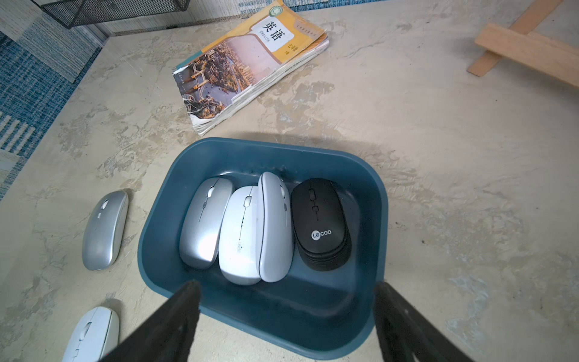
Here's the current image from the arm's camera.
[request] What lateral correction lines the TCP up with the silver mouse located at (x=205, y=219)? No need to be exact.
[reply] Left 0.10 metres
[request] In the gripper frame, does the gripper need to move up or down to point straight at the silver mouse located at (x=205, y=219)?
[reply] Down
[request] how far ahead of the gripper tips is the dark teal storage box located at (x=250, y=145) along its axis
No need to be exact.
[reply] 0.17 metres
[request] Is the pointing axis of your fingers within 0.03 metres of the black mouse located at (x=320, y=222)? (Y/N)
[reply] N
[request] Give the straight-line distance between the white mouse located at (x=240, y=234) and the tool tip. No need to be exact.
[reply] 0.15 metres
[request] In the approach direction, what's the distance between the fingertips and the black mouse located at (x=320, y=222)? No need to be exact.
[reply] 0.11 metres
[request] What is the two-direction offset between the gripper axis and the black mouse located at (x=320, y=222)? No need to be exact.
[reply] Right 0.03 metres; down 0.05 metres
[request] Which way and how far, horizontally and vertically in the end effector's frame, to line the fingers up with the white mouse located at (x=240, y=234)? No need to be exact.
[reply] Left 0.05 metres; down 0.07 metres
